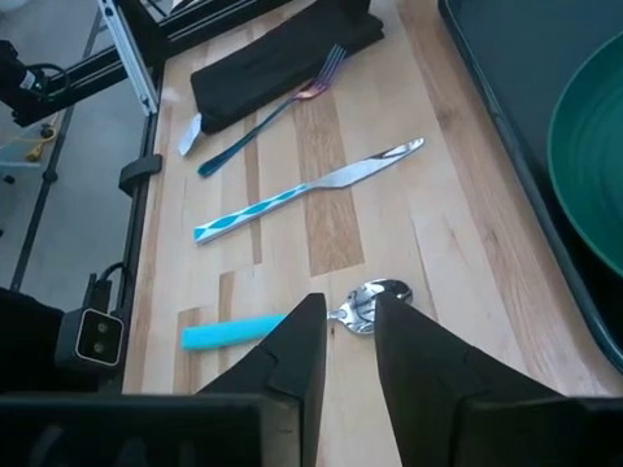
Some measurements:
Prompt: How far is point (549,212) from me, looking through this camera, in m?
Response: 0.277 m

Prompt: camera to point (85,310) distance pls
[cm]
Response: 35.4 cm

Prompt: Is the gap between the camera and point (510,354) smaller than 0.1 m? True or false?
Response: False

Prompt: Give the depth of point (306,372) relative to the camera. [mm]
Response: 65 mm

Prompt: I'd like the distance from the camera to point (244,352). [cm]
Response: 33.7 cm

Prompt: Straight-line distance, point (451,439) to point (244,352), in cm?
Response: 29.2 cm

